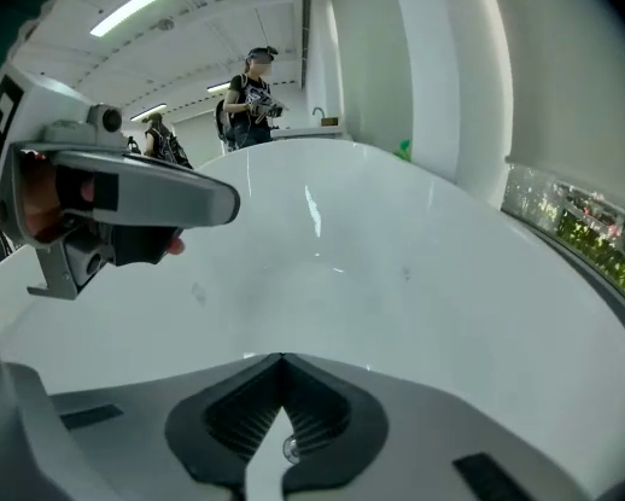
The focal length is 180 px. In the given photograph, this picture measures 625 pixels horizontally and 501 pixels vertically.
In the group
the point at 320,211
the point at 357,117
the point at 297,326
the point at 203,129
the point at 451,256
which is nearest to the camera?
the point at 451,256

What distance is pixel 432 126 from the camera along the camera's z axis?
375 mm

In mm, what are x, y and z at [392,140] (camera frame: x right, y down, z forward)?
(432, -576, 870)

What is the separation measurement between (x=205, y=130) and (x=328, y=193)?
16.785 feet

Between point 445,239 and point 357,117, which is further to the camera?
point 357,117

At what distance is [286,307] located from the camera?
25.08 inches

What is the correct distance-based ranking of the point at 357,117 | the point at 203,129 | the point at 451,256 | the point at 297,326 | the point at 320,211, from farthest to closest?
1. the point at 203,129
2. the point at 357,117
3. the point at 320,211
4. the point at 297,326
5. the point at 451,256

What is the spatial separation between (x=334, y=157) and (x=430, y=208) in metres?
0.54

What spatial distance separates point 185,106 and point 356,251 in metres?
5.73

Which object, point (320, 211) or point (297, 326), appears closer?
point (297, 326)

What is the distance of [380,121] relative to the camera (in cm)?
94.1

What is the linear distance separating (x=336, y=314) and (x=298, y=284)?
0.647ft

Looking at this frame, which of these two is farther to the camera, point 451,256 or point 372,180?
point 372,180

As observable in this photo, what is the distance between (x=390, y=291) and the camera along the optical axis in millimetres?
475

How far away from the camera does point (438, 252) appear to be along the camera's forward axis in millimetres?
309

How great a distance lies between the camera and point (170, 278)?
33.8 centimetres

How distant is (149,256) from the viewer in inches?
4.75

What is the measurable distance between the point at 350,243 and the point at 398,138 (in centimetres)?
59.2

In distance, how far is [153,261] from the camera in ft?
0.41

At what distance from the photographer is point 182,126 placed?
3.71 meters

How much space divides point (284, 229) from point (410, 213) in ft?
1.79

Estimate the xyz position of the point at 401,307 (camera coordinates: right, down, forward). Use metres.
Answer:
(0.214, 0.132, 0.410)

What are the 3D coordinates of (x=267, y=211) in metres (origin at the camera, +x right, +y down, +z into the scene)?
(-0.198, -0.173, 0.785)
